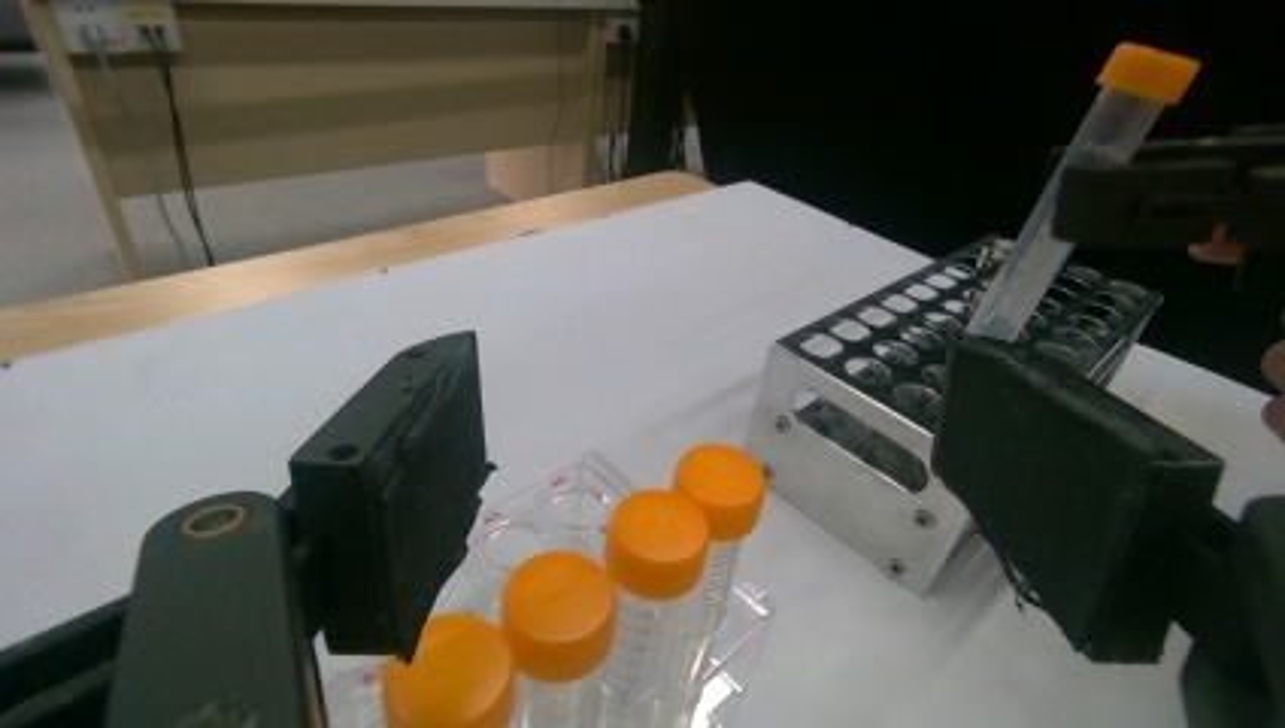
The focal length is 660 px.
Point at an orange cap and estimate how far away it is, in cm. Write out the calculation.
Location: (559, 589)
Opposite edges: (557, 553), (557, 680)
Size in the image = 680 − 553 = 127 px
Real size ≈ 2.1 cm
Depth = focal length × real size ÷ size in the image = 660 × 2.1 ÷ 127 = 10.9 cm
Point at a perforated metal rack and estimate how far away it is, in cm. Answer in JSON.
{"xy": [853, 371], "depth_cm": 27.5}
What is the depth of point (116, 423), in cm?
30.7
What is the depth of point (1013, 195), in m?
1.034
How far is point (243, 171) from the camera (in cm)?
140.1
